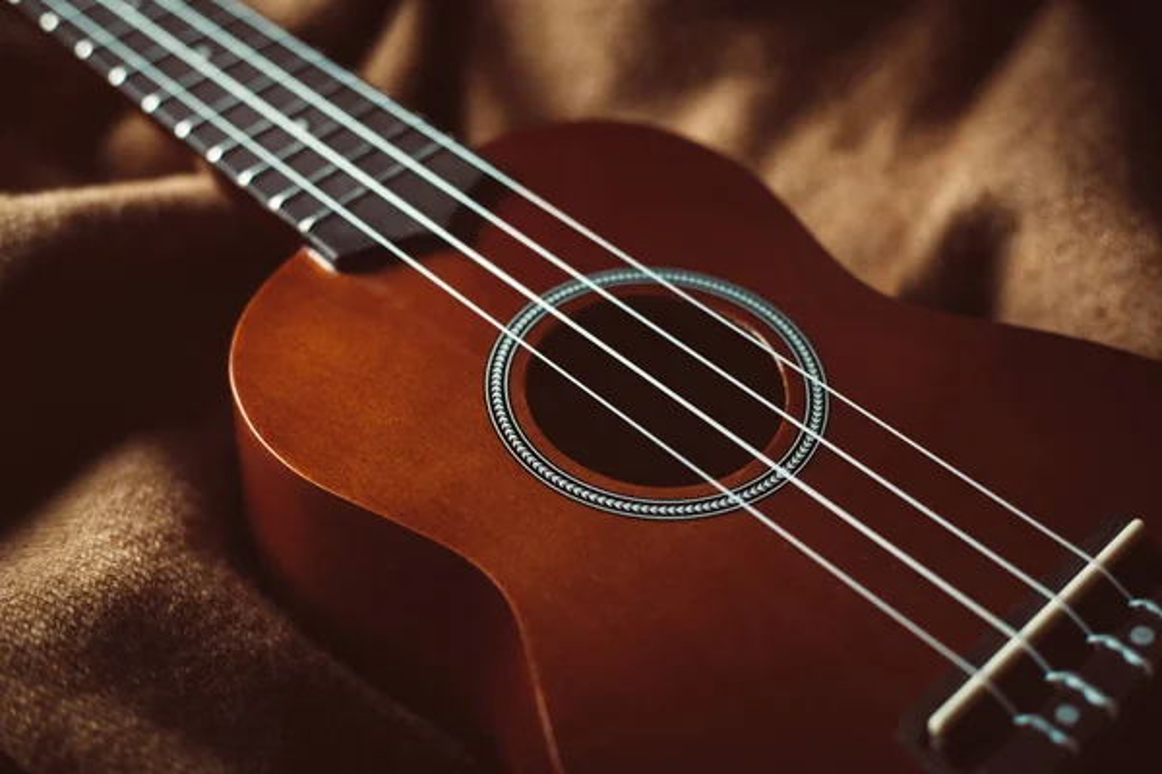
- Can u tell how long the fret wire near <380, 180> is
In cm, please.
= 3.4
- Planning a pinch grasp on the sound hole near <645, 399>: how wide is it? In cm, please.
= 5.6
